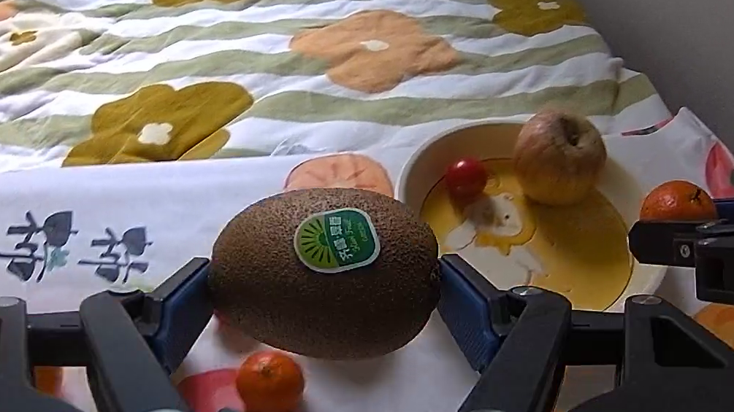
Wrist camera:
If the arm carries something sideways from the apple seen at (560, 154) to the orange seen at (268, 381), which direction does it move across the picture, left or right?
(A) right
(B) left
B
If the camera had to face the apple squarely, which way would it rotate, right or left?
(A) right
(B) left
A
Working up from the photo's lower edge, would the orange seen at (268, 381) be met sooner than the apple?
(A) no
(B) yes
B
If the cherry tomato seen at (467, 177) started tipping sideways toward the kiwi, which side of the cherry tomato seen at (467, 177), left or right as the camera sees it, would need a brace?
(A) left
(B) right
A
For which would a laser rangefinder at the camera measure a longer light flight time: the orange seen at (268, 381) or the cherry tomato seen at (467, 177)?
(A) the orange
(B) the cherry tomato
B
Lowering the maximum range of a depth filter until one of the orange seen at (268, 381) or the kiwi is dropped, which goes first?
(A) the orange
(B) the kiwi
A
